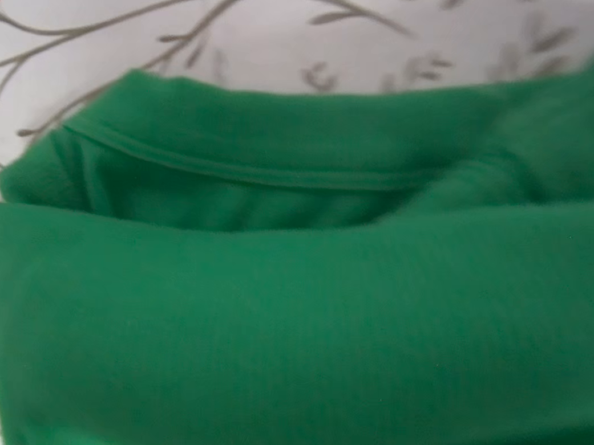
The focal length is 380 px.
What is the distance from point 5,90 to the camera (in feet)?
0.369

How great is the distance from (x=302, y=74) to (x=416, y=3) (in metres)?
0.030

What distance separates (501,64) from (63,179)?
115 mm

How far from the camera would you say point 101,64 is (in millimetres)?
111

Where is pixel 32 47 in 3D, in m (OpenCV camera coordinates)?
(-0.085, -0.054, 0.111)

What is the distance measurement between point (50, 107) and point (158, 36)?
42mm

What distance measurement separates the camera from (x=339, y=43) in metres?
0.109

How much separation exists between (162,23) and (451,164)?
8.6 cm

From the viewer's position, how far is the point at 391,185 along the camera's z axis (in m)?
0.105

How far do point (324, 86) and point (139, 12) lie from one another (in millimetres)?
58

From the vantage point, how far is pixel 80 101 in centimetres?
11.2

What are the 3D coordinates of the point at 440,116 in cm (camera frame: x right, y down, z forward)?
(3.2, -2.3, 10.4)

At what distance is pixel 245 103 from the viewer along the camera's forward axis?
105 mm

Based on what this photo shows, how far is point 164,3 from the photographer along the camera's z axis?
109 millimetres

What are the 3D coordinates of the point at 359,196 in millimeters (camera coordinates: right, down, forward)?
(14, -6, 106)

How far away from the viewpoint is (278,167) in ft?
0.346

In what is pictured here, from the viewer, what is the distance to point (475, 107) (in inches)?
4.08

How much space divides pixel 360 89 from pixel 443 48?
0.79 inches
